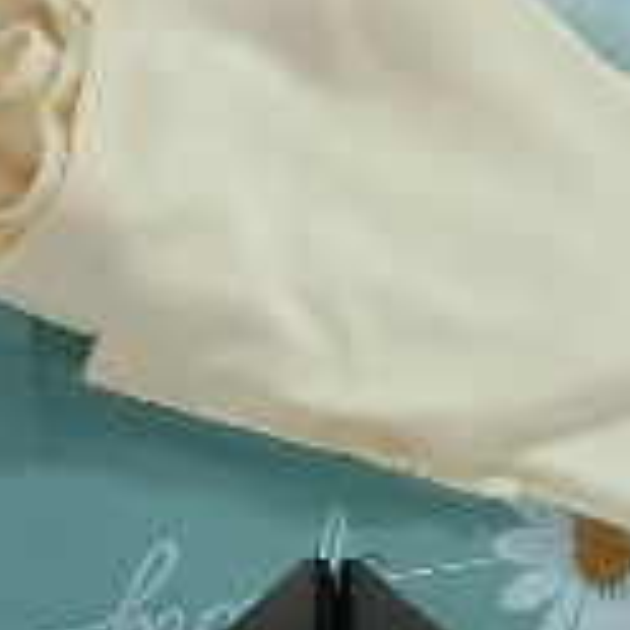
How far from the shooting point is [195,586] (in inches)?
14.38

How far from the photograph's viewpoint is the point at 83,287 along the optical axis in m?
0.32

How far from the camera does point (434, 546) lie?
42.1 cm

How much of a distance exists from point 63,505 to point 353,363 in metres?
0.09

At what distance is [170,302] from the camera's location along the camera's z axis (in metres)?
0.33

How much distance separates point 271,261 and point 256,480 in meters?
0.07

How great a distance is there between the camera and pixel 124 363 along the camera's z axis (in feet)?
1.14

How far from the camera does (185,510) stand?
0.37 meters

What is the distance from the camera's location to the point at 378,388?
1.212ft

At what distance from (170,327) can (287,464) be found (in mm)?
75

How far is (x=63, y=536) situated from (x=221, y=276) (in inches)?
3.40

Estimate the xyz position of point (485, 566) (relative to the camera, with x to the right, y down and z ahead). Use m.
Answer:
(0.061, 0.091, 0.433)

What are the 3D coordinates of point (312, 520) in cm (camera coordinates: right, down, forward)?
(-0.1, 6.7, 39.2)

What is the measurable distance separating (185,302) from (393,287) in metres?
0.07

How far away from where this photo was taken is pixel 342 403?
36.4 centimetres

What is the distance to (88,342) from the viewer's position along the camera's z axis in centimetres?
35.5

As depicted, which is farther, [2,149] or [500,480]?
[500,480]

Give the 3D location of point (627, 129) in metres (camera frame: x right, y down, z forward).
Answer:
(0.111, -0.066, 0.439)

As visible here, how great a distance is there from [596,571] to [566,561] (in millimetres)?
17
